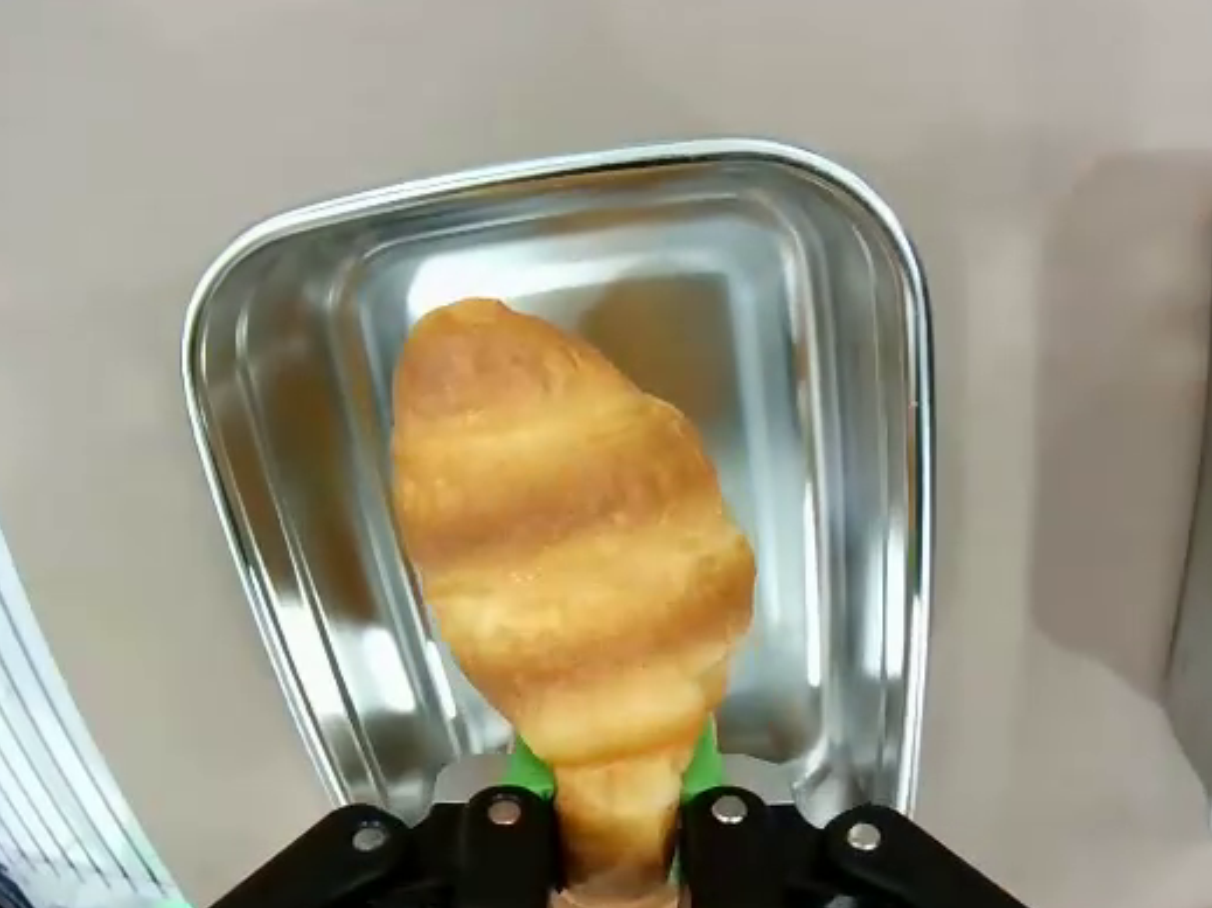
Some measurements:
Question: Quick one: the bread at column 580, row 559 wider than 3 cm? Return JSON.
Answer: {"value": true}

Question: For moving the tray at column 736, row 269 to the bread at column 580, row 559, state the direction in the image: up or down. Return JSON.
Answer: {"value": "down"}

Question: The tray at column 736, row 269 stays put; to reach it, must the bread at column 580, row 559 move farther from the camera or closer to it? Return JSON.
Answer: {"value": "farther"}

